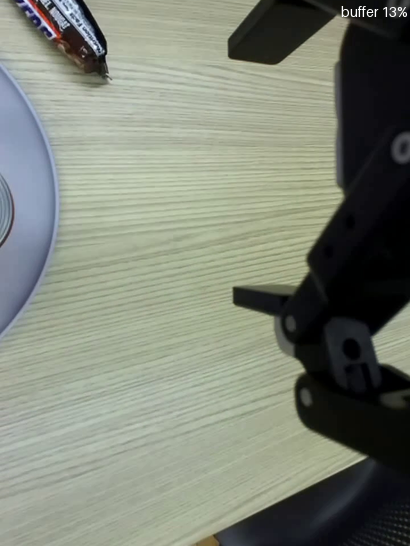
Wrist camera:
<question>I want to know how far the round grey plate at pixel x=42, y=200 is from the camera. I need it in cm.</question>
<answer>The round grey plate at pixel x=42, y=200 sits about 29.1 cm away.</answer>
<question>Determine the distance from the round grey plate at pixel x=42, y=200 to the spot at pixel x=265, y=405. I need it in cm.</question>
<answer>Straight line: 26.9 cm.</answer>
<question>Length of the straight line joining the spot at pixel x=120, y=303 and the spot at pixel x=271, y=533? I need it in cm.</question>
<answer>The distance is about 58.9 cm.</answer>
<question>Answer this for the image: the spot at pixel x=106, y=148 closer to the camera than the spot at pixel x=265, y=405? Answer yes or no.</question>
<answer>yes</answer>
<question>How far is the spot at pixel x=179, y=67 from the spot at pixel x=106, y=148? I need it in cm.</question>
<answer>9.7 cm</answer>
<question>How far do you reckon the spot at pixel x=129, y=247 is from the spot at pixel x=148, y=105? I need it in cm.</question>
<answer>11.7 cm or so.</answer>
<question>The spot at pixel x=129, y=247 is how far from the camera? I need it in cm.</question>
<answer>I'd estimate 33.2 cm.</answer>
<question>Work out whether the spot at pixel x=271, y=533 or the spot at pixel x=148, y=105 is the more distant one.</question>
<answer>The spot at pixel x=271, y=533.</answer>
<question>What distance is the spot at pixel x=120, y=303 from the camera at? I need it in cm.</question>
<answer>It's about 33.1 cm away.</answer>
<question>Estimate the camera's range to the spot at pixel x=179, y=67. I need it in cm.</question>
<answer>About 34.3 cm from the camera.</answer>
